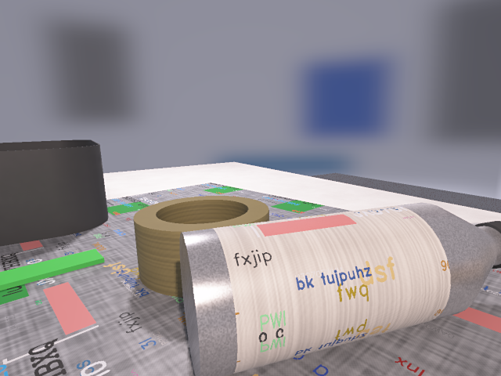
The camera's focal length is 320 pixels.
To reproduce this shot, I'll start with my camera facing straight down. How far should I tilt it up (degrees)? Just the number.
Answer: 79
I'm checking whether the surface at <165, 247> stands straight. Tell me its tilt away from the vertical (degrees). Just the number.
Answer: 0
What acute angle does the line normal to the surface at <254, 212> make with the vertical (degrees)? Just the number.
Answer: 0
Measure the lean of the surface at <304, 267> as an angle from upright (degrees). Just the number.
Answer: 38
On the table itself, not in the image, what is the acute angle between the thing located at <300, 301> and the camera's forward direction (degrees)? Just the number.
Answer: 72
